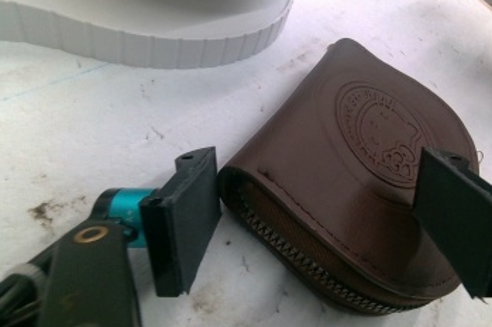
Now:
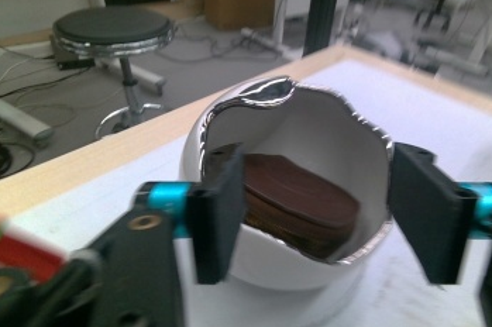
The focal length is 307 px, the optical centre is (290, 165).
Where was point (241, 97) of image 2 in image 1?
out of view
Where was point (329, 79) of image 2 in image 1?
out of view
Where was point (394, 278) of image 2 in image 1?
[312, 56]
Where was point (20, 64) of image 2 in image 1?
out of view
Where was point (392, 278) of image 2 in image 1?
[310, 55]
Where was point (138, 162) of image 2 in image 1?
out of view
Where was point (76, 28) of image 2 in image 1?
out of view
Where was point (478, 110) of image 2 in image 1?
out of view
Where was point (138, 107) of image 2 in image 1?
out of view
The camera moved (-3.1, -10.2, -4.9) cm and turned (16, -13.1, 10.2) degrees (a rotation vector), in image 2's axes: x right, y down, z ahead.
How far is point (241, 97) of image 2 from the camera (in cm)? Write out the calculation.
In image 1: out of view, so can't triangulate
Estimated depth ≈ 17.0 cm
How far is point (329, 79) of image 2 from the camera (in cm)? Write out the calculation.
In image 1: out of view, so can't triangulate
Estimated depth ≈ 46.8 cm
